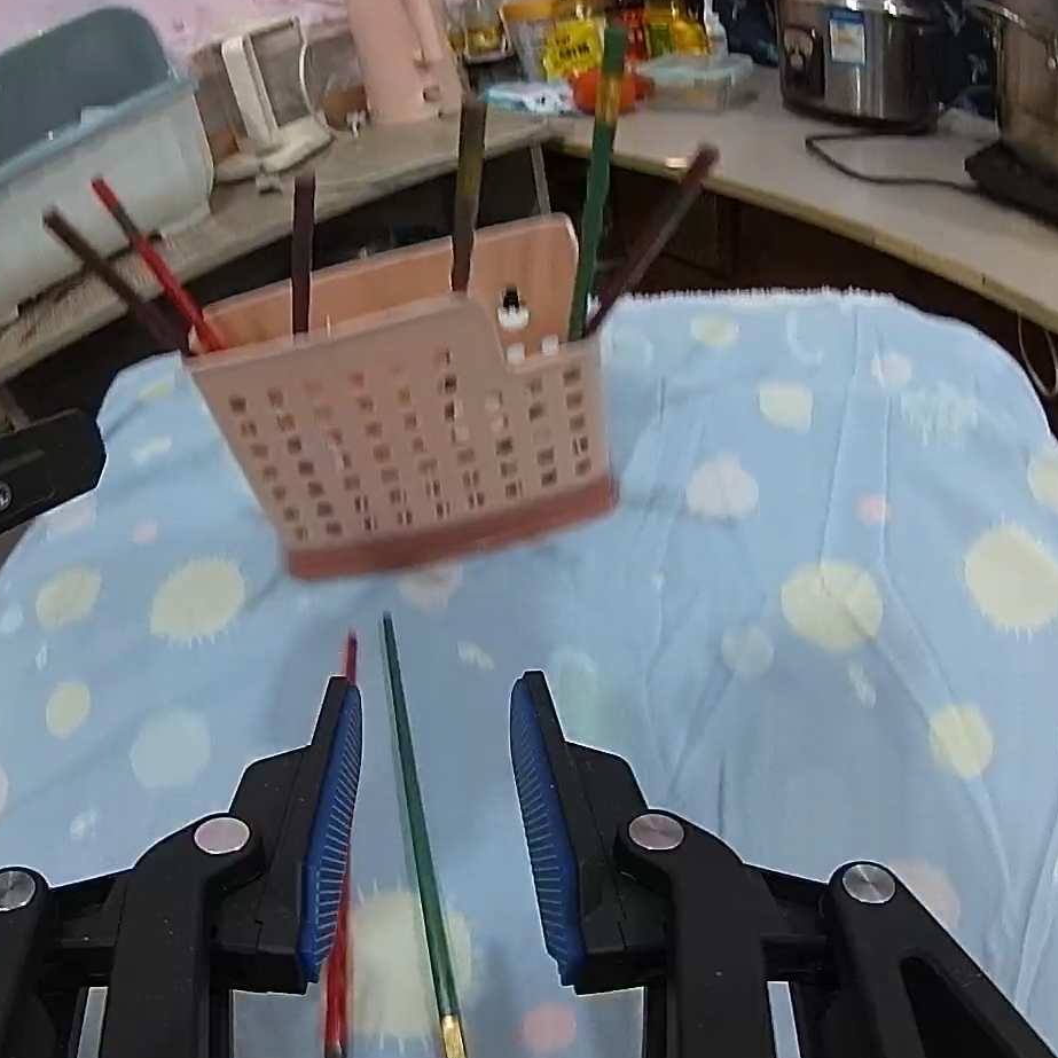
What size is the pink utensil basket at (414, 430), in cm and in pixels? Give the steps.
Real span ≈ 17.9 cm
Edges: (233, 450), (599, 362)
Span in the image = √((599 − 233)² + (450 − 362)²) = 376 px
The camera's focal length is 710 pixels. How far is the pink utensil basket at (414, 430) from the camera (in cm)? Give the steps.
Distance from the camera = focal length × real span / span in the image = 710 × 17.9 / 376 = 33.8 cm
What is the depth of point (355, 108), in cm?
101.1
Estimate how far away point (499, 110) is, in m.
0.897
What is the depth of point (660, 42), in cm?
94.8
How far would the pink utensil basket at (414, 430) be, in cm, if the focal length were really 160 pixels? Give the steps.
Distance from the camera = focal length × real span / span in the image = 160 × 17.9 / 376 = 7.6 cm
